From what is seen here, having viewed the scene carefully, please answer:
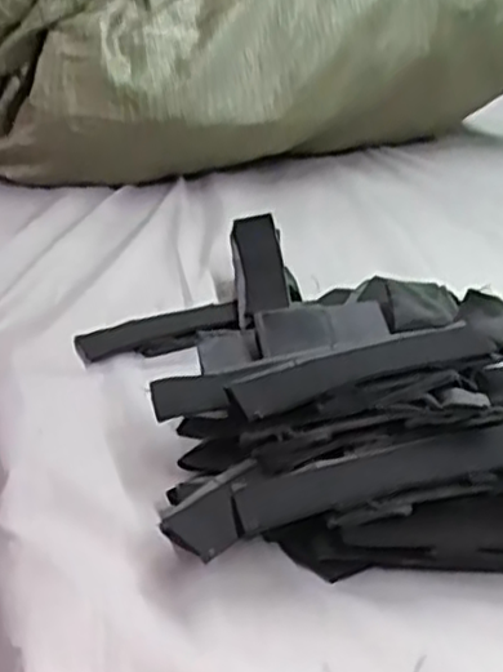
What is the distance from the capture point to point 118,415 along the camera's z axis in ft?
2.072

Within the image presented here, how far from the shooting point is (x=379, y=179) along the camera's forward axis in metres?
1.070

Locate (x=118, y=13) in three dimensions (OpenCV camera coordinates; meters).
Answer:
(-0.158, -0.380, 1.007)

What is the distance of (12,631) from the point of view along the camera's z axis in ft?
1.508

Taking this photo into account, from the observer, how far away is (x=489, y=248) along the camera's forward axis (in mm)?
950

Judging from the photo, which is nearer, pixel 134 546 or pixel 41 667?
pixel 41 667

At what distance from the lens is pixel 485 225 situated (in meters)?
0.982

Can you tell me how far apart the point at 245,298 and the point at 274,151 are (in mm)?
357

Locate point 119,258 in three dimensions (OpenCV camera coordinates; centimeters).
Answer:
(-13.2, -7.7, 85.2)

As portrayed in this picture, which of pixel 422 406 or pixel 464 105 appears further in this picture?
pixel 464 105

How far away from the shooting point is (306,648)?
1.495 feet

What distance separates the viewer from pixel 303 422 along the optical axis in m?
0.543

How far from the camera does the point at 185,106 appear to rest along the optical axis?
3.207ft

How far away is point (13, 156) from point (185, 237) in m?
0.240

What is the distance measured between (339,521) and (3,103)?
29.68 inches

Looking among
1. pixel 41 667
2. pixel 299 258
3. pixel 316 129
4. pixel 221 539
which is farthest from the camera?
pixel 316 129

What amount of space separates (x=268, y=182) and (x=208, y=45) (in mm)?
175

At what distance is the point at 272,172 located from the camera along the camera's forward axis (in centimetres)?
107.5

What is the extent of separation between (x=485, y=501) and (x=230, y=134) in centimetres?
62.7

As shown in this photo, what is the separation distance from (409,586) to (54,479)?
0.758 ft

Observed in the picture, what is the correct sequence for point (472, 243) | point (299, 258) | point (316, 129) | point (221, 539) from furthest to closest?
point (316, 129), point (472, 243), point (299, 258), point (221, 539)

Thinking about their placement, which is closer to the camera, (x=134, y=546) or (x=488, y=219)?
(x=134, y=546)

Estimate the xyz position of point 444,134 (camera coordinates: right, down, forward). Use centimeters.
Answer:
(26.4, -27.6, 119.2)
